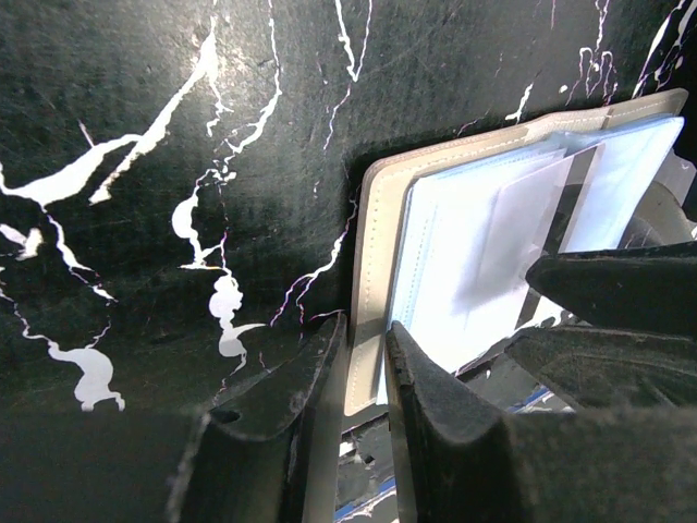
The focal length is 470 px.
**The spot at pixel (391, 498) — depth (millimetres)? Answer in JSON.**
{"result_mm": 268}

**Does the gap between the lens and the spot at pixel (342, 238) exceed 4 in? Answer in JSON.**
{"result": true}

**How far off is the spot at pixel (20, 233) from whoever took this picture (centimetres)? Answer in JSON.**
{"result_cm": 8.4}

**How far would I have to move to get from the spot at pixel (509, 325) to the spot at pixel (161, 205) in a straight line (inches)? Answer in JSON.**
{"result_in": 6.0}

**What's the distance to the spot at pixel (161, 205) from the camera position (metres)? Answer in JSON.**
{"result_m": 0.096}

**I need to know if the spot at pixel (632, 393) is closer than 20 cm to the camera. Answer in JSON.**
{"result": true}

